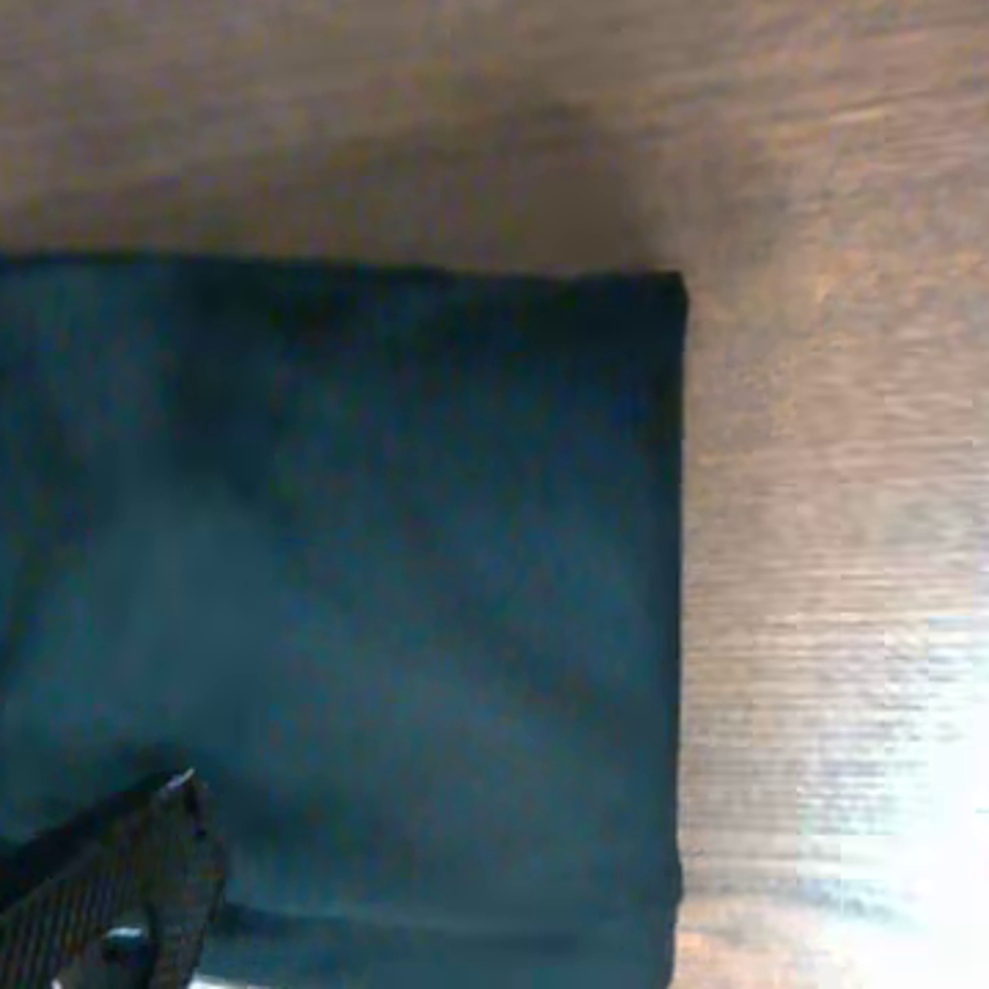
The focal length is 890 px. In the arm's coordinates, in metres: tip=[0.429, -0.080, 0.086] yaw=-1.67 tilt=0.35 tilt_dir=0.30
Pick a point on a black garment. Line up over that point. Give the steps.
Black garment: pixel (221, 517)
Where the gripper would land: (676, 613)
Offset right in the picture ≈ -0.101 m
Offset up in the picture ≈ 0.017 m
Picture right, in the arm's axes = (cos(yaw), sin(yaw)) = (cos(-1.67), sin(-1.67)) = (-0.099, -0.995)
Picture up, in the arm's axes = (-sin(yaw), cos(yaw)) = (0.995, -0.099)
Move = offset right * picture right + offset up * picture up = -0.101 * (-0.099, -0.995) + 0.017 * (0.995, -0.099) = (0.027, 0.099) m
New position = tip + move = (0.429, -0.080) + (0.027, 0.099) = (0.456, 0.019) m
Length of the move = sqrt(0.027^2 + 0.099^2) = 0.103 m
Lined up to begin with (within 0.02 m)? 0.103 >= 0.02, so no
